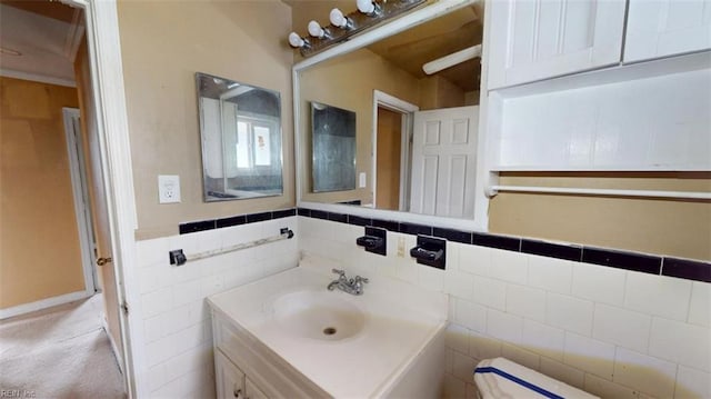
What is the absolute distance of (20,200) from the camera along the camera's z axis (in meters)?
2.52

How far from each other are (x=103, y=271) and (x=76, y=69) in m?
1.42

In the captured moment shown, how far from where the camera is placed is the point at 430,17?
1.08 meters

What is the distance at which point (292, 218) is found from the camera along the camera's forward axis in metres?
1.70

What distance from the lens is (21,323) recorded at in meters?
2.44

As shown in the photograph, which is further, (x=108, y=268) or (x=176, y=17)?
(x=108, y=268)

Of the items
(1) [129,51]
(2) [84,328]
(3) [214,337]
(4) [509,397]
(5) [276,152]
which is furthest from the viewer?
(2) [84,328]

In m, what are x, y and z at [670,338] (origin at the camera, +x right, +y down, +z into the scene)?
(0.82, 0.36, 0.72)

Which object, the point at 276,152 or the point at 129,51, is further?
the point at 276,152

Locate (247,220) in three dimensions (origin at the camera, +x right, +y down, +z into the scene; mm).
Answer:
(-576, 112, 1478)

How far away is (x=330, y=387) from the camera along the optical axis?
77cm

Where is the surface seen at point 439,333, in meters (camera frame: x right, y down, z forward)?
(0.32, 0.51, 1.05)

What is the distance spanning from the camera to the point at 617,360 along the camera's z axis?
0.80 m

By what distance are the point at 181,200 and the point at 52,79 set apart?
266 centimetres

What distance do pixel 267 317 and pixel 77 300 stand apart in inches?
120

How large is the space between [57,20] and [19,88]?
1451 millimetres

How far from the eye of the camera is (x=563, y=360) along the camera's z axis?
88 centimetres

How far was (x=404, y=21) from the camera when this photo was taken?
1154mm

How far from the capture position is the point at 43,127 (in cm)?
257

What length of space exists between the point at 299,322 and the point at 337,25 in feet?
4.58

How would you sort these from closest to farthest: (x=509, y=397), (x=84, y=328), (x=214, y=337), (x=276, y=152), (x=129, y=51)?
1. (x=509, y=397)
2. (x=129, y=51)
3. (x=214, y=337)
4. (x=276, y=152)
5. (x=84, y=328)

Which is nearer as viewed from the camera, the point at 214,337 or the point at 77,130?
the point at 214,337

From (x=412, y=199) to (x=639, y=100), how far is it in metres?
0.78
